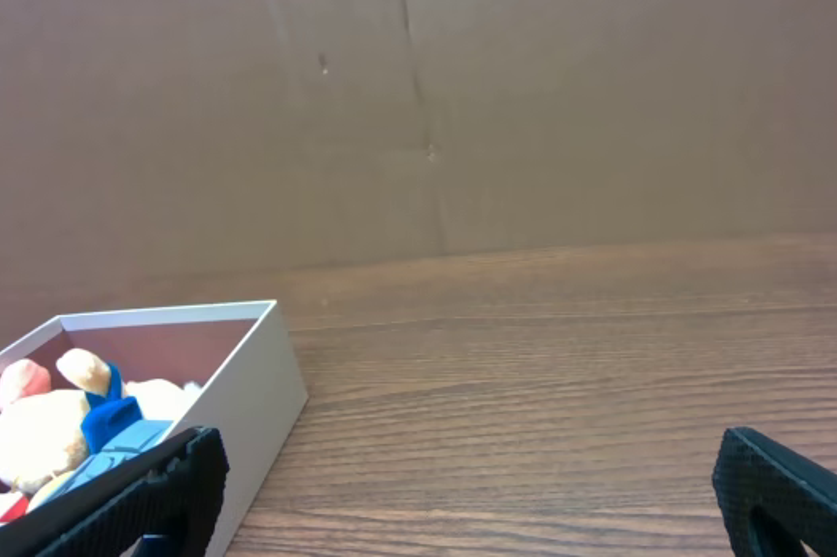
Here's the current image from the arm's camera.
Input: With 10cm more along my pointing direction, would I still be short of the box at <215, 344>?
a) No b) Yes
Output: b) Yes
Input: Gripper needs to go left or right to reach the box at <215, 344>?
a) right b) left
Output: b) left
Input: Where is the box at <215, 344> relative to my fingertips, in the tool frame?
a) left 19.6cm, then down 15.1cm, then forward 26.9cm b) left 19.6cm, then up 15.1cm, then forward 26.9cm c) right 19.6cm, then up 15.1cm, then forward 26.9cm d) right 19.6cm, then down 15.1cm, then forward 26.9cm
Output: a) left 19.6cm, then down 15.1cm, then forward 26.9cm
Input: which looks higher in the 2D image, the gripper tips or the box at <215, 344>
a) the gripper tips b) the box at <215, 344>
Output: b) the box at <215, 344>
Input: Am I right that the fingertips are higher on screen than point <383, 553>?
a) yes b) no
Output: a) yes
